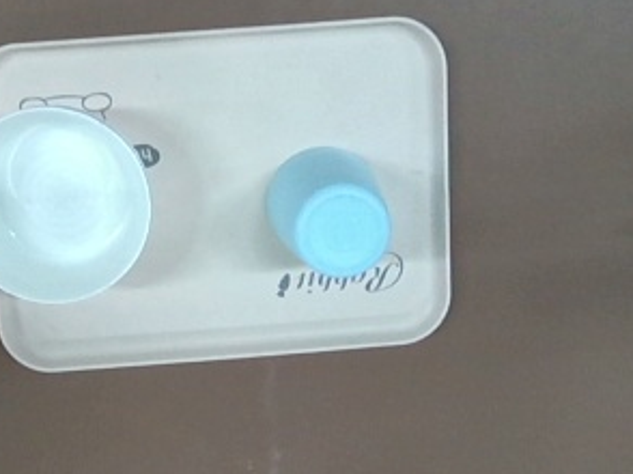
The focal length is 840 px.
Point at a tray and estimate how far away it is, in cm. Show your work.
Pixel: (216, 106)
Opposite edges: (203, 30), (227, 359)
Apparent span = √((227 - 203)² + (359 - 30)²) = 330 px
Real span ≈ 22.3 cm
Depth = focal length · real span / apparent span = 840 · 22.3 / 330 = 56.8 cm
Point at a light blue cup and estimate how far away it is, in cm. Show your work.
Pixel: (326, 207)
Opposite edges: (280, 237), (377, 189)
Apparent span = √((377 - 280)² + (237 - 189)²) = 108 px
Real span ≈ 6.4 cm
Depth = focal length · real span / apparent span = 840 · 6.4 / 108 = 49.8 cm
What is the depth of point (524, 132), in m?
0.555
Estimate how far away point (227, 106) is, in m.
0.544
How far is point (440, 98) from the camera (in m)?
0.546
